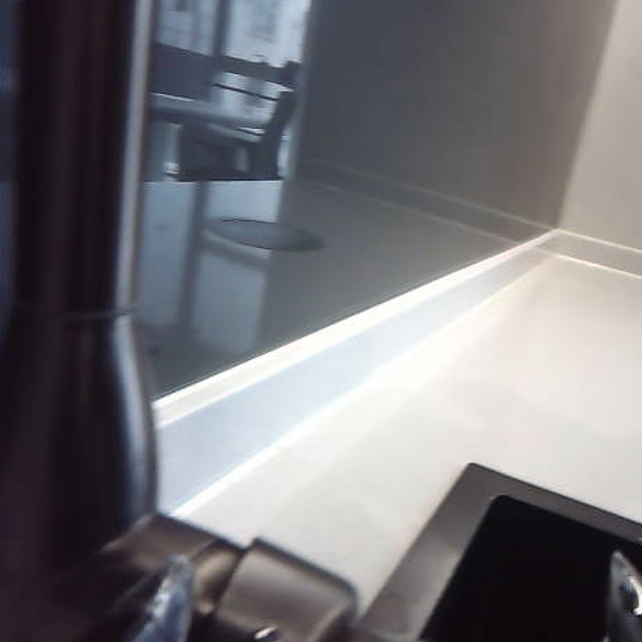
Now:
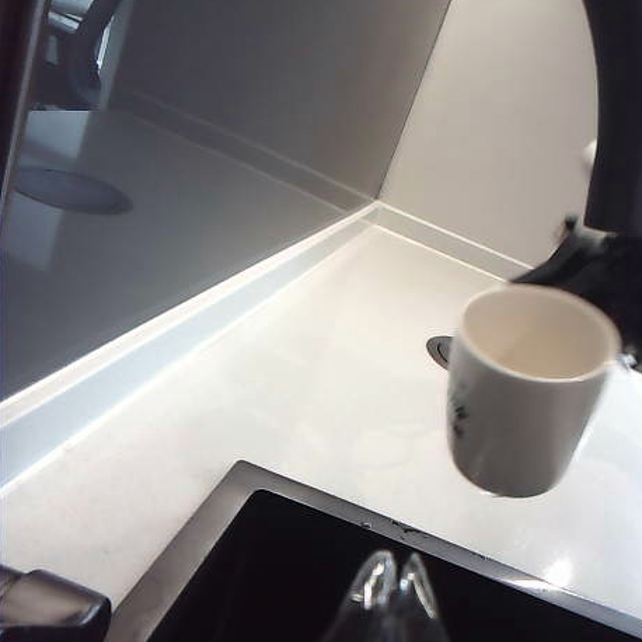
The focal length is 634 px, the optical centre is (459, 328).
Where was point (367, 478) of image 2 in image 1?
[625, 488]
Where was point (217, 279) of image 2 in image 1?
[417, 285]
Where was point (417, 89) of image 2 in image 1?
[589, 105]
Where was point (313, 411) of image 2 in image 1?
[539, 417]
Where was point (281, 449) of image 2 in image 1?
[513, 454]
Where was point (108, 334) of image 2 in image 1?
[317, 325]
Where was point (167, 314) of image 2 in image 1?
[373, 313]
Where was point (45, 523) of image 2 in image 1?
[262, 525]
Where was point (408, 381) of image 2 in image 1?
[638, 390]
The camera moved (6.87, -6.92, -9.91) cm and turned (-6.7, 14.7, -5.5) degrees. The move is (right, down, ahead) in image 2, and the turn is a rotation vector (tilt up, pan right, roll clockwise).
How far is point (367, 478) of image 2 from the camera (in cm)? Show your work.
Same point in image 1: (625, 488)
Lens distortion: small
Without the rotation = (625, 488) rotated by (6.7, -14.7, 5.5) degrees = (445, 414)
Shift in x = 445 - 367 = 78 px
Pixels from centre = 445 - 459 = -14 px
Depth = (focal length * move right - pixels from centre * move ahead) / shift = (634 * 6.87 - (-14) * (-9.91)) / 78 = (4355.58 - 138.74) / 78 = 4216.84 / 78 = 54.1 cm
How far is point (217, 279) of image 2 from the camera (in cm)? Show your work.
Same point in image 1: (417, 285)
Lens distortion: small
Without the rotation = (417, 285) rotated by (6.7, -14.7, 5.5) degrees = (253, 193)
Shift in y = 193 - 279 = -86 px
Pixels from centre = 193 - 328 = -135 px
Depth = (focal length * move down - pixels from centre * move ahead) / shift = (634 * (-6.92) - (-135) * (-9.91)) / (-86) = (-4387.28 - 1337.85) / (-86) = -5725.13 / (-86) = 66.6 cm
